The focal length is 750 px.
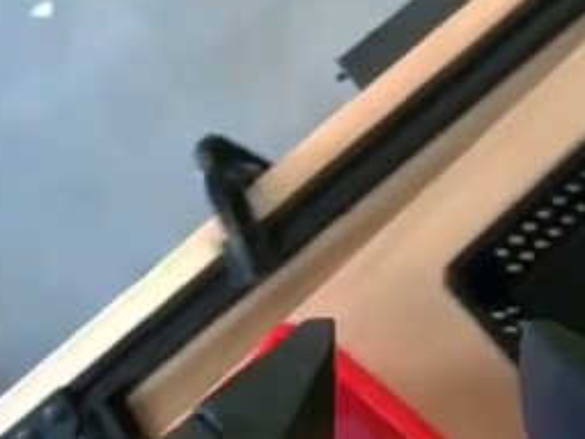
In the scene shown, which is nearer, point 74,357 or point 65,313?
point 74,357

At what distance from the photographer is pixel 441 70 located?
1.161 ft

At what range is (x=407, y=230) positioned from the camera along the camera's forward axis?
0.326 metres

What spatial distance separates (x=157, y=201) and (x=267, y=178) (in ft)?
3.513

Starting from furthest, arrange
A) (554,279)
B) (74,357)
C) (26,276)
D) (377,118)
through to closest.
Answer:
(26,276) → (74,357) → (377,118) → (554,279)

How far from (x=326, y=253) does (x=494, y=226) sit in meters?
0.127

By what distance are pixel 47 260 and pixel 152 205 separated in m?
0.245

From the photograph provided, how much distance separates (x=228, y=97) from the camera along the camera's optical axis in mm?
1414

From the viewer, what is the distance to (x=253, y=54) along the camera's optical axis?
1411 millimetres

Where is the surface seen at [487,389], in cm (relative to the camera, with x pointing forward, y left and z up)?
(30.5, -8.2, -7.1)

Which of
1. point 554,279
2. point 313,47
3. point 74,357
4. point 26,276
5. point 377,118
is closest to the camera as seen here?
point 554,279

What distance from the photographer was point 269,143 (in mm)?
1371

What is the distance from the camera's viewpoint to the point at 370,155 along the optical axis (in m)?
0.361

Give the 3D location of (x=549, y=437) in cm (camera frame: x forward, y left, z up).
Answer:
(8.9, -3.2, -2.7)

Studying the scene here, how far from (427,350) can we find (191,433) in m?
0.253

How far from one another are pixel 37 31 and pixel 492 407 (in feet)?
4.929

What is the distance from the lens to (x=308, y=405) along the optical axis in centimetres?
7.9

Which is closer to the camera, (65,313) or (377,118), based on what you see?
(377,118)

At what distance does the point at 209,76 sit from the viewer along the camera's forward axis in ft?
4.706

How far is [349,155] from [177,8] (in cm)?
120.9

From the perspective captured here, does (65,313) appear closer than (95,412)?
No

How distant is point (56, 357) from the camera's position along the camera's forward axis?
1.365 feet

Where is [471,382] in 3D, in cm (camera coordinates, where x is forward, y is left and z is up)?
(30.7, -7.6, -6.9)
